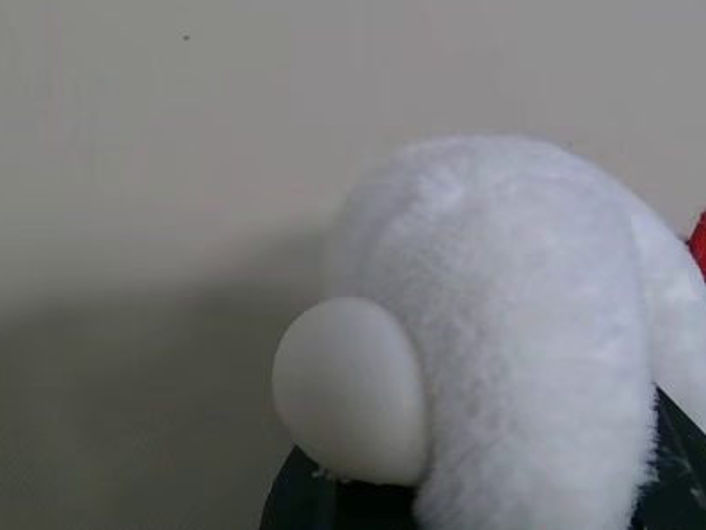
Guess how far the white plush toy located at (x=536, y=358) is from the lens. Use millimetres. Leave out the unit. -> 58
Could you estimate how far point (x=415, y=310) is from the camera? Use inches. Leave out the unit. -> 2.5
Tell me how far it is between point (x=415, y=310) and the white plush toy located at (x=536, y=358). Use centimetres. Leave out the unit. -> 1.2
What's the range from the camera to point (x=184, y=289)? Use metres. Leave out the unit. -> 0.127
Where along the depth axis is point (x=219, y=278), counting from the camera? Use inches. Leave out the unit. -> 5.1
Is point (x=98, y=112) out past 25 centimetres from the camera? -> no
